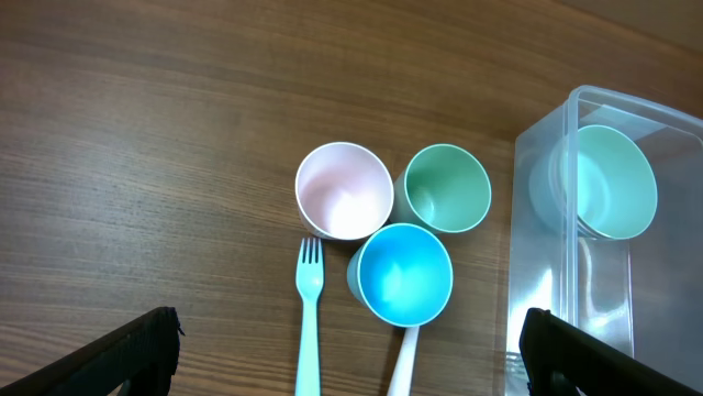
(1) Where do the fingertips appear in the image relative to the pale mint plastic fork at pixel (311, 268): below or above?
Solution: Below.
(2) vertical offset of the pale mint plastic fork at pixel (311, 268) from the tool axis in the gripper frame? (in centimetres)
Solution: 13.0 cm down.
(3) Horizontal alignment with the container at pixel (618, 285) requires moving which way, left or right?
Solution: Right.
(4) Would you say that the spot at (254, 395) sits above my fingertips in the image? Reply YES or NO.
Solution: NO.
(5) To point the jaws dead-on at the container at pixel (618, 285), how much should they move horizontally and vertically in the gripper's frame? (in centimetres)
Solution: 30.9 cm right; 19.7 cm down.
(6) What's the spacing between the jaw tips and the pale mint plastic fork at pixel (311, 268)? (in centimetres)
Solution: About 23.8 cm.
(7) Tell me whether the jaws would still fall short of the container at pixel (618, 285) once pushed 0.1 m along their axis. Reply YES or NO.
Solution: YES.
